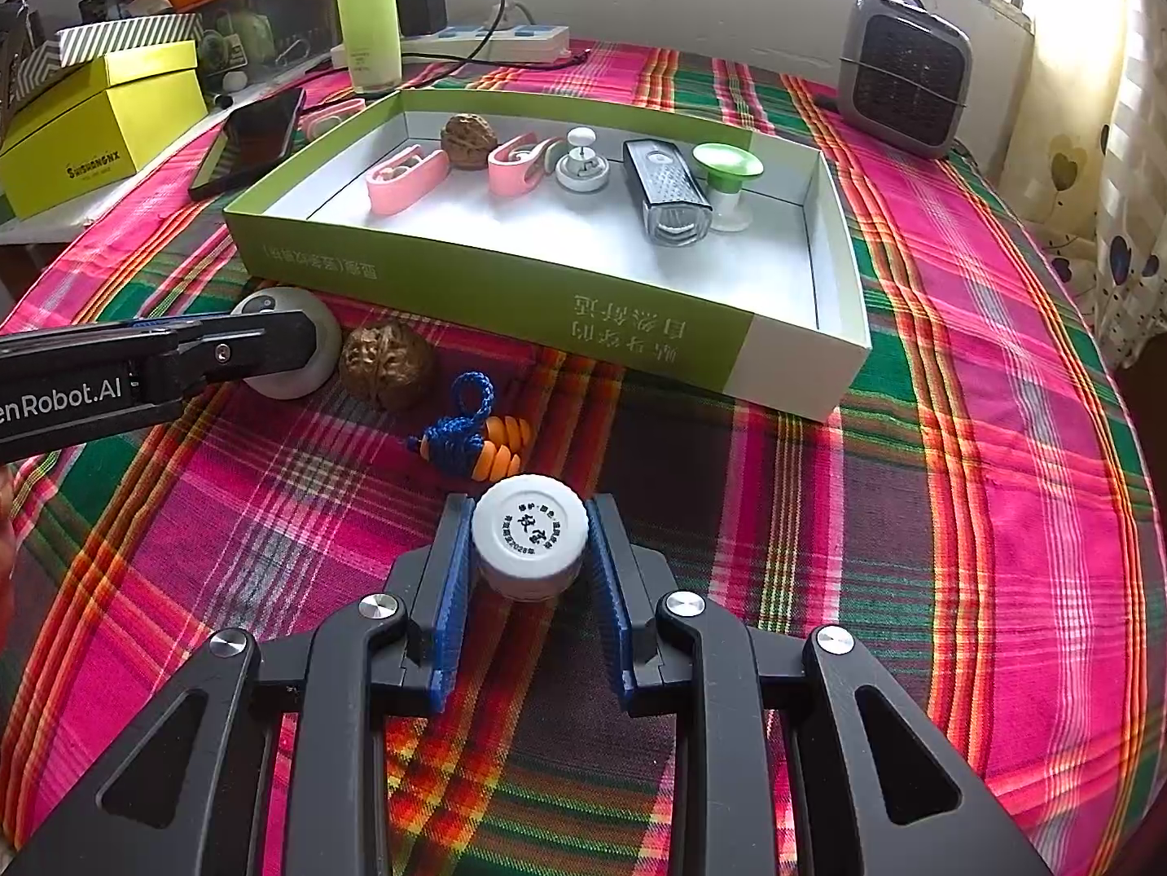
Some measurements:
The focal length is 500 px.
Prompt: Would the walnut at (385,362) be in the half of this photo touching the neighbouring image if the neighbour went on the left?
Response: Yes

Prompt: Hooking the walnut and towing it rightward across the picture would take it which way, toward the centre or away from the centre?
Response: Toward the centre

